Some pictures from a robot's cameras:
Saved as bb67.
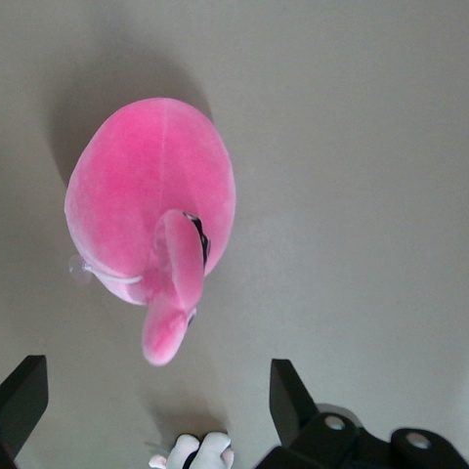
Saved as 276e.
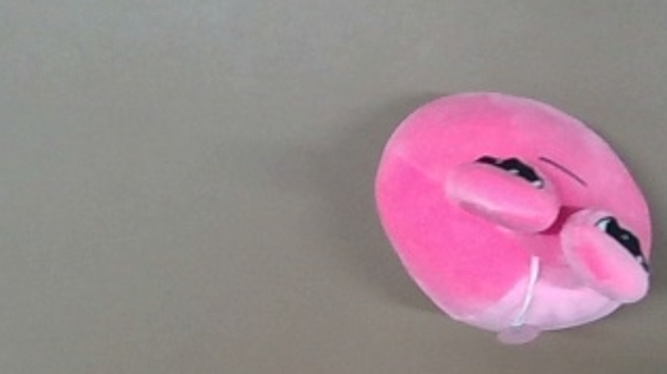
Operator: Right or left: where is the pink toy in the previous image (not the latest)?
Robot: left
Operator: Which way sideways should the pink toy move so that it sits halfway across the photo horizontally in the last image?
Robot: left
